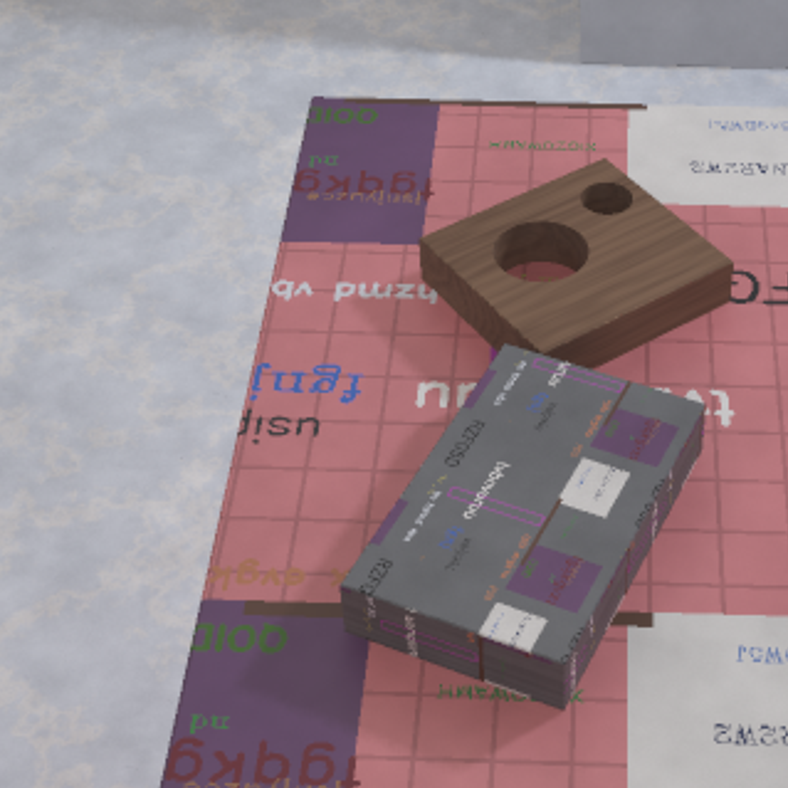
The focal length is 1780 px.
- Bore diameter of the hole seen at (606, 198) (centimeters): 2.8 cm
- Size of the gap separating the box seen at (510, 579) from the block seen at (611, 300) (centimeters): 0.5 cm
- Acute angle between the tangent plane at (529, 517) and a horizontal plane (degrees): 0°
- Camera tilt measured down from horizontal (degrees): 43°
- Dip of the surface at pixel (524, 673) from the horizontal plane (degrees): 90°
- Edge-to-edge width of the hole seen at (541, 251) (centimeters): 5.0 cm
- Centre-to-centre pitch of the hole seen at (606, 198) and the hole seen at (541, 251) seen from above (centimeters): 5.7 cm
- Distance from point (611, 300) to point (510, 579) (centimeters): 19.6 cm
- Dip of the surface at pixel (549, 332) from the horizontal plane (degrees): 1°
